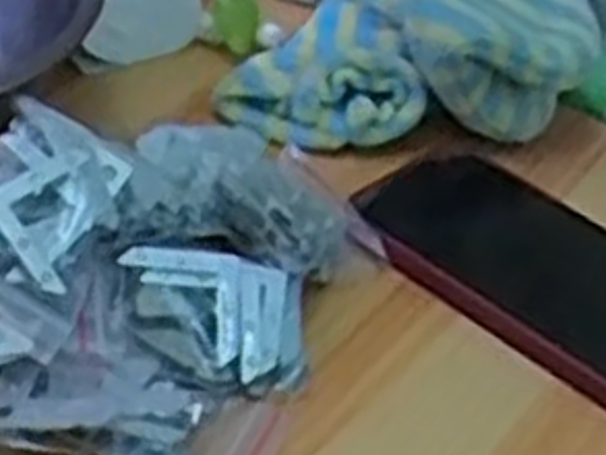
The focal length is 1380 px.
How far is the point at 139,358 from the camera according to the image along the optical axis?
0.460 m

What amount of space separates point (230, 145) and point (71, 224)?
0.122 m

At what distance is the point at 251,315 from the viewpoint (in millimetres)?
484

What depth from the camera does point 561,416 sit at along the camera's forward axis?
0.489 m

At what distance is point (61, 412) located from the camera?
0.433 meters

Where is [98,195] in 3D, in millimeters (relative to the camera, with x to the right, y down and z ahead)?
(-71, -11, 472)

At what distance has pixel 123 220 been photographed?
48.9 cm

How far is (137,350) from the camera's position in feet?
1.519

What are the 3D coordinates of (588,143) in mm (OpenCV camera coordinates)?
(127, -37, 625)

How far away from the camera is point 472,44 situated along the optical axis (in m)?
0.566

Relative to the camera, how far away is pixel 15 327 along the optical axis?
0.443 metres

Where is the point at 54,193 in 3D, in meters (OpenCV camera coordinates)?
(-0.085, -0.012, 0.467)

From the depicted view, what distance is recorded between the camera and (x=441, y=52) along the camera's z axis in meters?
0.575

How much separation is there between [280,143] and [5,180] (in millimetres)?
165
